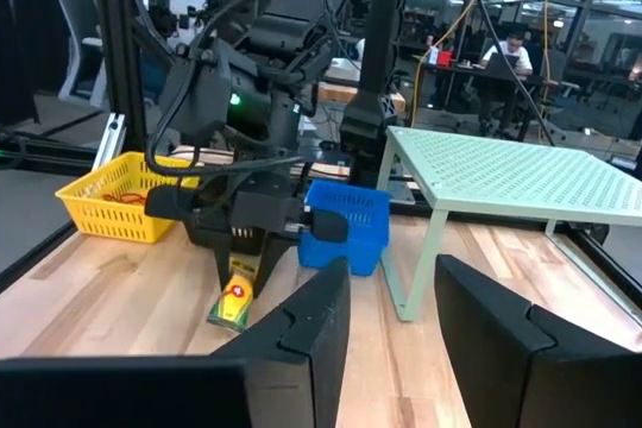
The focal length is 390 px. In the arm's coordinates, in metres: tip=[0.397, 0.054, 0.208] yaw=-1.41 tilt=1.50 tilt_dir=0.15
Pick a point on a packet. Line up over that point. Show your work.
Packet: at (232, 300)
Where the gripper would land: below the image
Error right in the image ≈ -0.117 m
Error up in the image ≈ 0.205 m
Image right, in the arm's axes = (cos(yaw), sin(yaw)) = (cos(-1.41), sin(-1.41)) = (0.160, -0.987)
Image up, in the arm's axes = (-sin(yaw), cos(yaw)) = (0.987, 0.160)
Move = error right × image right + error up × image up = -0.117 × (0.160, -0.987) + 0.205 × (0.987, 0.160) = (0.184, 0.148) m
New position = tip + move = (0.397, 0.054) + (0.184, 0.148) = (0.581, 0.202) m
Distance to move = √(0.184² + 0.148²) = 0.236 m
Lined up before moving (within 0.02 m)? 0.236 ≥ 0.02, so no
